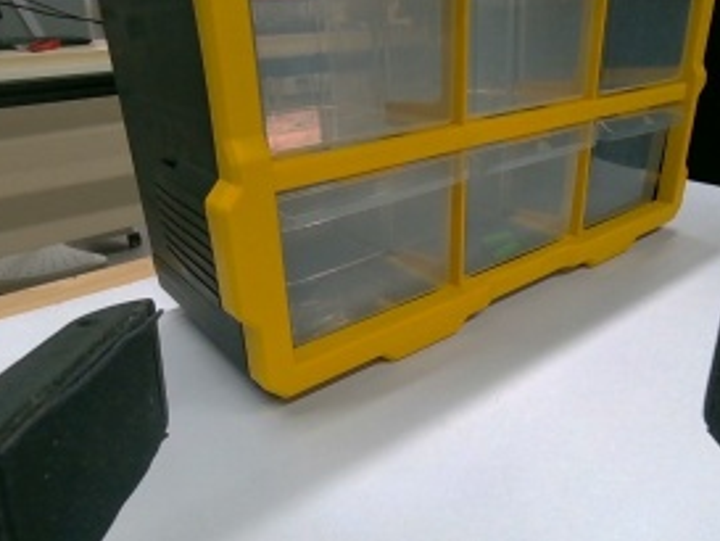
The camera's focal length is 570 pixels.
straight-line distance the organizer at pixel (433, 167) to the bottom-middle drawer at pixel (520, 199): 97mm
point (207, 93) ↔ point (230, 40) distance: 25mm
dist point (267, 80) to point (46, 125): 1196mm
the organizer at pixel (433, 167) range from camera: 297mm
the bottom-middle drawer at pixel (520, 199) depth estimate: 368mm
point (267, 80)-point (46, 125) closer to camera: point (267, 80)
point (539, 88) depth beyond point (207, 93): 117mm
